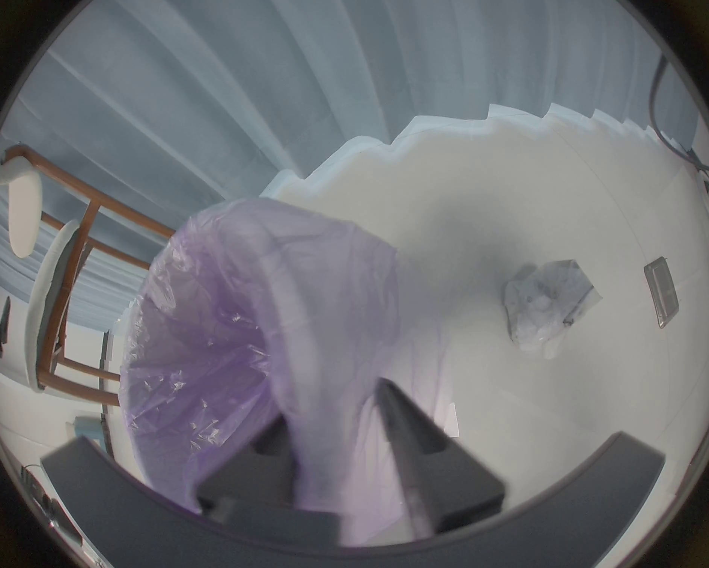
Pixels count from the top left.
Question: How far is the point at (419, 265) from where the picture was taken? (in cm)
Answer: about 29.3 cm

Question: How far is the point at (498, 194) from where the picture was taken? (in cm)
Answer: about 27.5 cm

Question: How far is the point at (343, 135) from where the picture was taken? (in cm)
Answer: about 40.6 cm

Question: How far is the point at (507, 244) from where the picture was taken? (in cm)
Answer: about 24.8 cm

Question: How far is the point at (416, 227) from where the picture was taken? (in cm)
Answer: about 31.5 cm

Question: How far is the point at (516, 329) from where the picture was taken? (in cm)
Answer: about 19.8 cm

